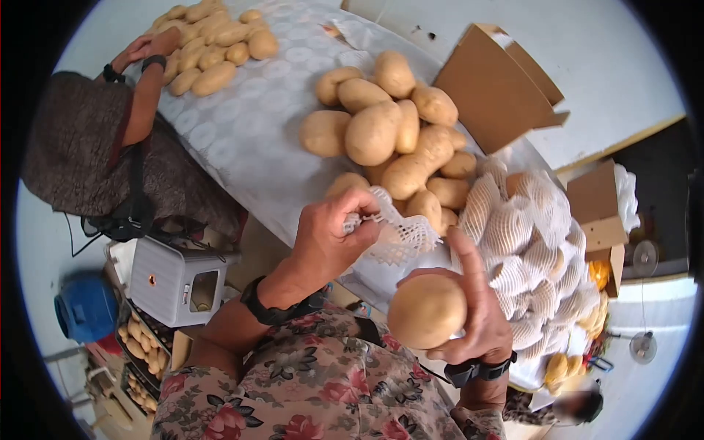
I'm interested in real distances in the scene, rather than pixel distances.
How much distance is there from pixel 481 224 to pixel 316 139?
338mm

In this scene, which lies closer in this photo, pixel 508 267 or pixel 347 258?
pixel 347 258

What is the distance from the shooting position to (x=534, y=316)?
1.330 ft

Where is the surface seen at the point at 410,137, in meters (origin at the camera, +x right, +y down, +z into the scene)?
(0.092, -0.162, 0.383)

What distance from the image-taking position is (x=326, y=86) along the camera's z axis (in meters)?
0.402

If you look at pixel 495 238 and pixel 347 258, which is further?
pixel 495 238

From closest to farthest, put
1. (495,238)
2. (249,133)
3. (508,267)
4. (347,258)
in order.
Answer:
(347,258)
(508,267)
(495,238)
(249,133)

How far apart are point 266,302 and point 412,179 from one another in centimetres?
27.2

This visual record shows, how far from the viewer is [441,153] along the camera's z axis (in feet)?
1.330

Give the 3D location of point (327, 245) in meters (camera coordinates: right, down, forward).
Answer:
(-0.029, 0.017, 0.200)

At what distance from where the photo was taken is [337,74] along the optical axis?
1.294 feet

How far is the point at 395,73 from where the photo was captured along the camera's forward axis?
342 mm

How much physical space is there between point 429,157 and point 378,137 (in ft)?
0.425

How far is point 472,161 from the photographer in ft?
1.434

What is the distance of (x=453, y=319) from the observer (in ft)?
0.457

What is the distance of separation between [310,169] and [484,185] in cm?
35.0

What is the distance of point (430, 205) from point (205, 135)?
501mm

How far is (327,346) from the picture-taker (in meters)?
0.249

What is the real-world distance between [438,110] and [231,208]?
81.6 centimetres

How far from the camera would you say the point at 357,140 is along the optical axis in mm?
333

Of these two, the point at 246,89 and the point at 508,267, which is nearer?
the point at 508,267

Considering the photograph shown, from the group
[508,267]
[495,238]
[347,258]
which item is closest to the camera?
[347,258]

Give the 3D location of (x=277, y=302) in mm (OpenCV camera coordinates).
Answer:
(-87, 80, 218)
